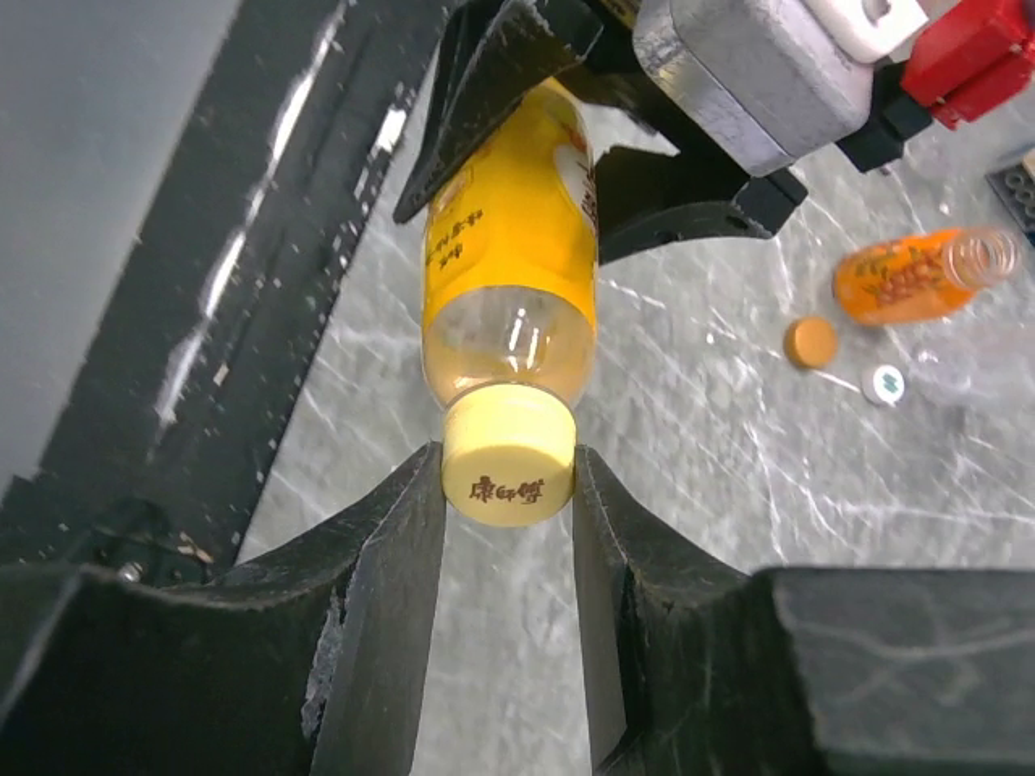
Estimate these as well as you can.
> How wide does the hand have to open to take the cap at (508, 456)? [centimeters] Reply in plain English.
About 2.7cm.
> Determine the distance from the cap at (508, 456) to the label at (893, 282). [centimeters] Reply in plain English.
Close to 41.7cm.
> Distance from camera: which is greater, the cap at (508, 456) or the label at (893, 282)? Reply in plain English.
The label, it's more distant.
